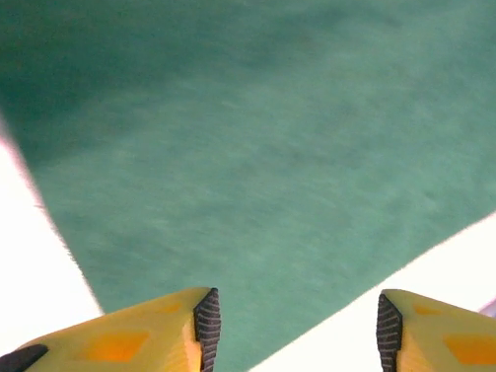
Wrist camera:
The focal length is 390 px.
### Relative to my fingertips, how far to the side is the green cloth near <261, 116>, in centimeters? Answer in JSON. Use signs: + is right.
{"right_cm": -1.6}

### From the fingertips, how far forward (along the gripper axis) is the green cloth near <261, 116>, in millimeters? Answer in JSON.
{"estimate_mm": 92}

